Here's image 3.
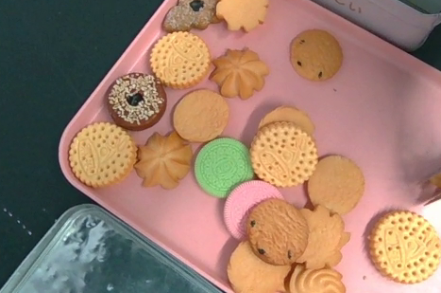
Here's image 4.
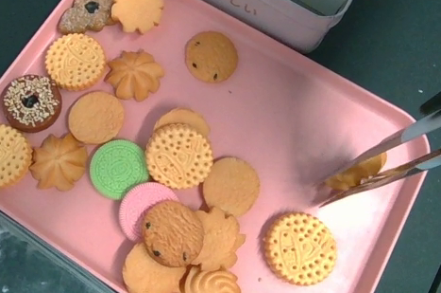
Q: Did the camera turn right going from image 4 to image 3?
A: No
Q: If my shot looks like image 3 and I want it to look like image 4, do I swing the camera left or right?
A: Right
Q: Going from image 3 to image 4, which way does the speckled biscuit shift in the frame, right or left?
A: Left
